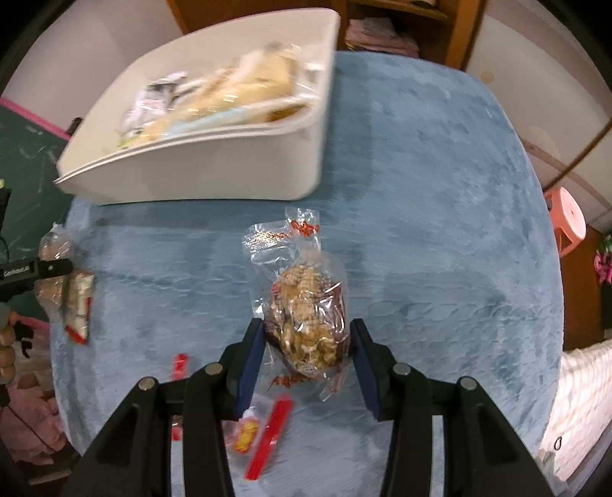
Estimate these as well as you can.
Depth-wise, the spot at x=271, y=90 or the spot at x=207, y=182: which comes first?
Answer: spot at x=271, y=90
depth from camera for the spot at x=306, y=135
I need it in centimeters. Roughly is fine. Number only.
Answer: 11
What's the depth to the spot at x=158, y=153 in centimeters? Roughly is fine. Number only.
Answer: 13
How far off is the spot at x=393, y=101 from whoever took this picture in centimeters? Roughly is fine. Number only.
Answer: 20
